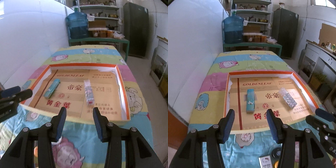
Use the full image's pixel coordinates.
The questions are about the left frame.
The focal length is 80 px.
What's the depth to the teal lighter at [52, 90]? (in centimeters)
Maybe 24.2 centimeters.

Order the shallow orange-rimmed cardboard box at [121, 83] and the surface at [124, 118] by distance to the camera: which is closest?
It looks like the surface at [124, 118] is nearer.

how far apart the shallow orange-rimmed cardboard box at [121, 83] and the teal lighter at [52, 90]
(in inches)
~8.7 inches

